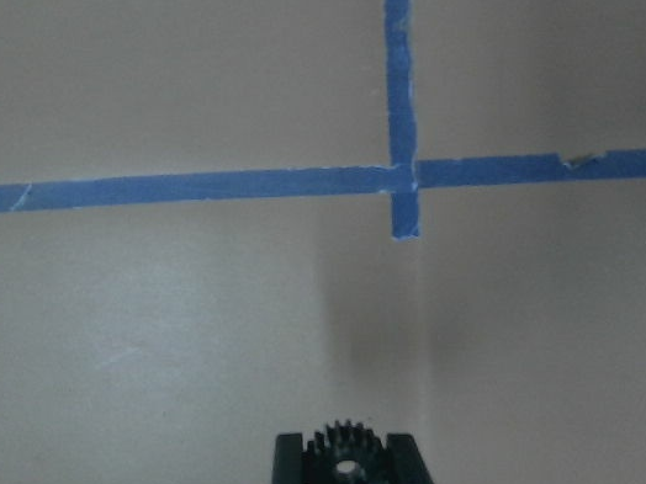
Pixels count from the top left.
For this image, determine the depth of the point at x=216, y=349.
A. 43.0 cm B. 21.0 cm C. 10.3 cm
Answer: B
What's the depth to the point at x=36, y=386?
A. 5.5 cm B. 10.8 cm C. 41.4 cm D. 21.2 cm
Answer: D
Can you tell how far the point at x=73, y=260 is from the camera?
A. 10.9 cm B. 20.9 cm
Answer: B
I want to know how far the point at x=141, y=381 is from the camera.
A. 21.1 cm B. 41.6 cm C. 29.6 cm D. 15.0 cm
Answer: A
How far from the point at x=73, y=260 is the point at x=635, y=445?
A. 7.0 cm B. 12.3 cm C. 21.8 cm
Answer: C
